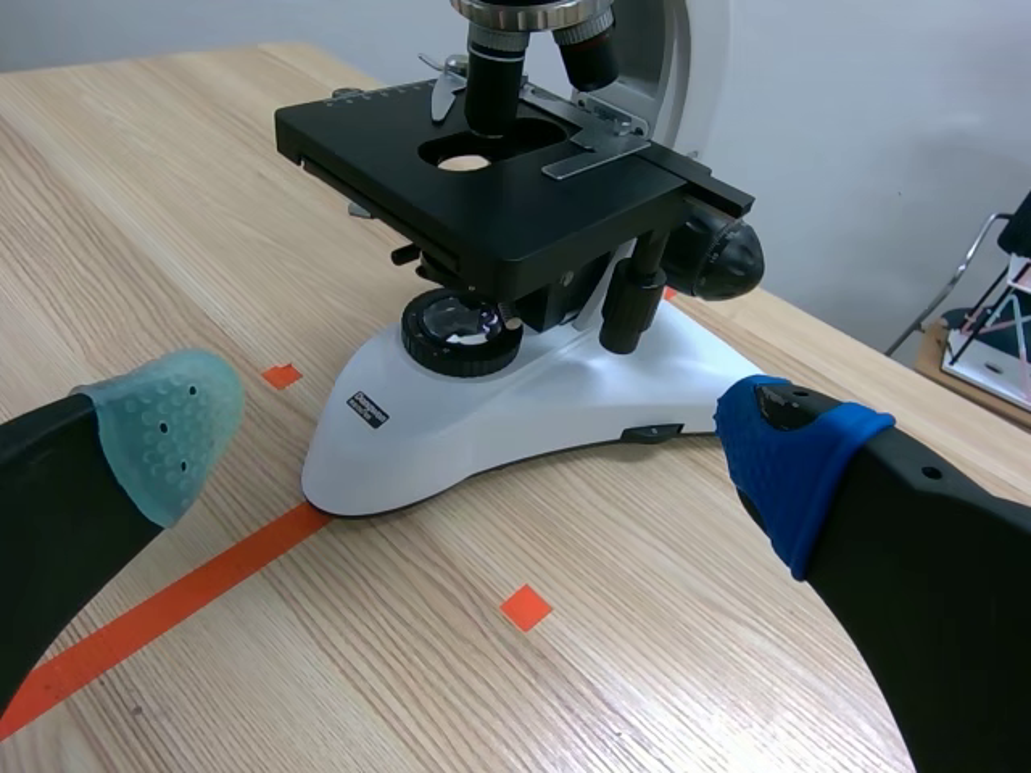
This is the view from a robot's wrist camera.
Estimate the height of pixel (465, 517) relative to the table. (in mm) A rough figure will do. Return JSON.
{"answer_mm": 0}
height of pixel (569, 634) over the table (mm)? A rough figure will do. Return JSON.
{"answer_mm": 0}
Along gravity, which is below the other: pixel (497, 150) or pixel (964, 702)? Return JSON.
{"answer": "pixel (497, 150)"}
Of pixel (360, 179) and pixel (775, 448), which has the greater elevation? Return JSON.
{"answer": "pixel (775, 448)"}
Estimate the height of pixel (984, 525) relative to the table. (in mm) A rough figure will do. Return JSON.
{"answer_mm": 250}
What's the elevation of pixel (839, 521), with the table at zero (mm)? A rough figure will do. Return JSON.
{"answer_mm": 230}
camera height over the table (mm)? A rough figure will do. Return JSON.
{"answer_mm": 297}
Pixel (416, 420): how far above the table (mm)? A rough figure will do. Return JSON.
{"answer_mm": 61}
